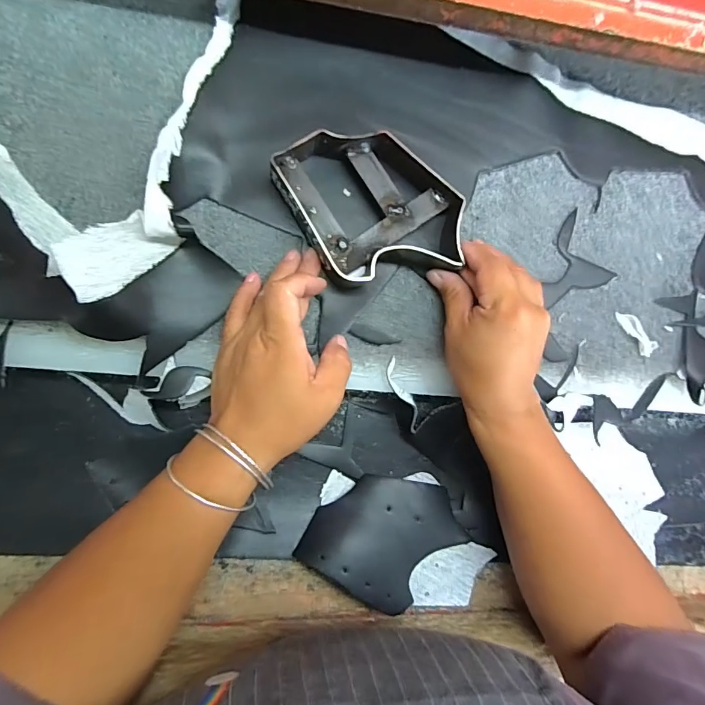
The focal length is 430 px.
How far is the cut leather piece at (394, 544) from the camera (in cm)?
36.2
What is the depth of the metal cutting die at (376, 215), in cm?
33.1
